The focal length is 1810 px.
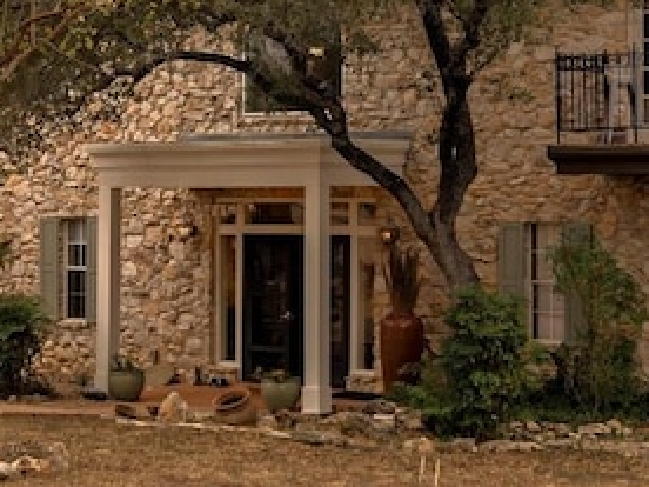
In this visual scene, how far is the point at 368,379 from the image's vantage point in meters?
19.8

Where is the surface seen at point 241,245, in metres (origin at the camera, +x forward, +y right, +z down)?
(20.95, -0.96, 0.03)

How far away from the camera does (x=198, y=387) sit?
20275mm

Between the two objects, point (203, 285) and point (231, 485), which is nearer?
point (231, 485)

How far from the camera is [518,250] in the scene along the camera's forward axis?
1853 centimetres

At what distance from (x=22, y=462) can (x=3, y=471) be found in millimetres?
365

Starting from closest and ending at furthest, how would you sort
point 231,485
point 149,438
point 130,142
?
1. point 231,485
2. point 149,438
3. point 130,142

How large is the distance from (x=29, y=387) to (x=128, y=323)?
1490 mm

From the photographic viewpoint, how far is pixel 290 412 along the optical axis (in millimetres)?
18424

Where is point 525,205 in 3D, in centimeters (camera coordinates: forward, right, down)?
(1848, 206, -39)

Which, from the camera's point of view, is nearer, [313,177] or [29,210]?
[313,177]

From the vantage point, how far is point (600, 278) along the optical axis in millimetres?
17359

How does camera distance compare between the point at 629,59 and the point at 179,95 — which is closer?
the point at 629,59

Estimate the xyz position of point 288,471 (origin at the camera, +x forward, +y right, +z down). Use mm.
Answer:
(14652, -290, 1836)

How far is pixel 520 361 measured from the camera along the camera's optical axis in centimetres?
1657

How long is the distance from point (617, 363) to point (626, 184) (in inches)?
70.0

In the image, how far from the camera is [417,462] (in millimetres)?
15223

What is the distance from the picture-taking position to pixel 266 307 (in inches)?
824

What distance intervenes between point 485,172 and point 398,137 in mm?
1039

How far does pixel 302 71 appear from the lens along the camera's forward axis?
55.9 ft

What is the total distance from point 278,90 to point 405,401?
3.29m

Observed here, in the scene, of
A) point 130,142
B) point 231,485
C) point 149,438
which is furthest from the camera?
point 130,142

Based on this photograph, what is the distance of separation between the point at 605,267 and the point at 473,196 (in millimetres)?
1998
